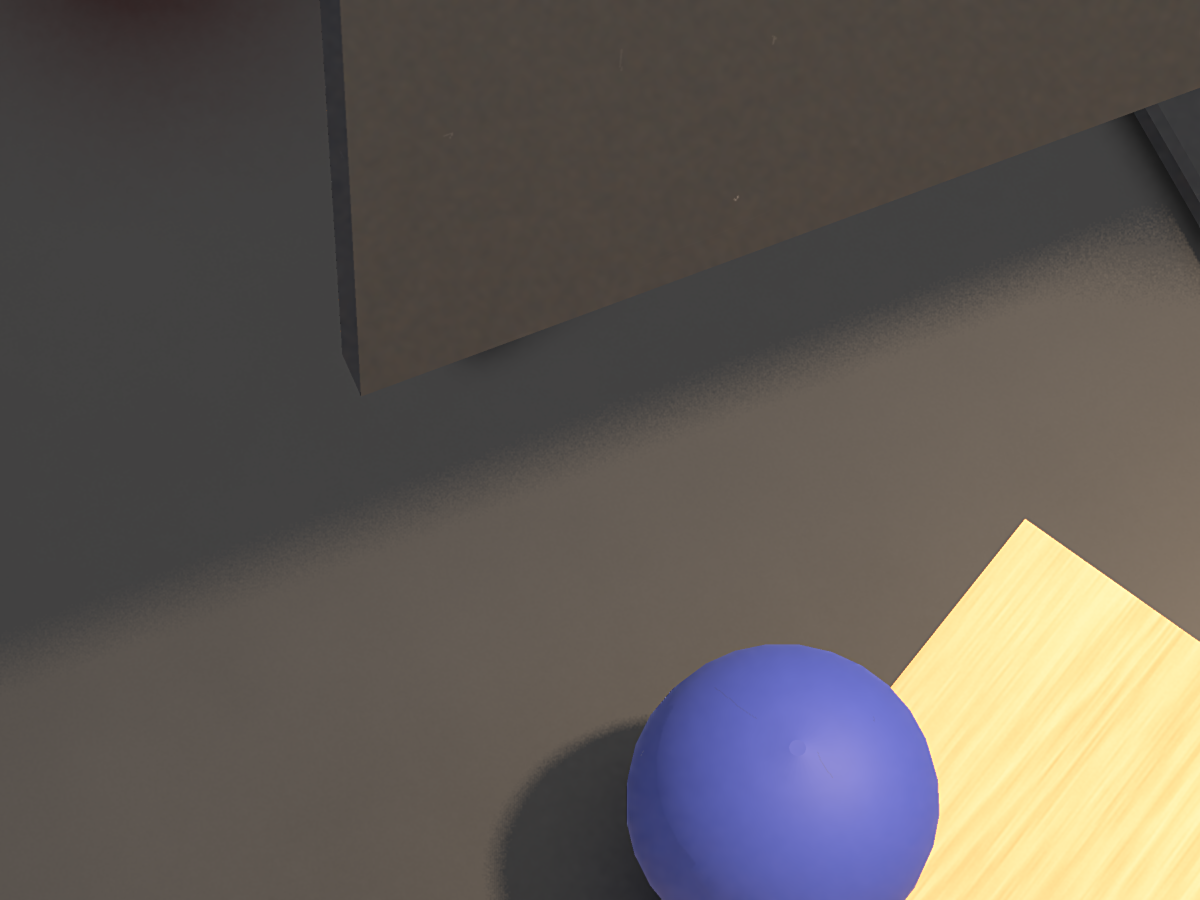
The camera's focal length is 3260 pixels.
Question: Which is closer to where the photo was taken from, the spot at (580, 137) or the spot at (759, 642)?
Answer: The spot at (580, 137).

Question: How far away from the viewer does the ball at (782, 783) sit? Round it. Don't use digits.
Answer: Fifty-six centimetres.

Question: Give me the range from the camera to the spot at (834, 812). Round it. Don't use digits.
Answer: Fifty-six centimetres.

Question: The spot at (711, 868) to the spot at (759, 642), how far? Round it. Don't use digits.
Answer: Eight centimetres.

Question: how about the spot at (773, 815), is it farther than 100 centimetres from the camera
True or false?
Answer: False.

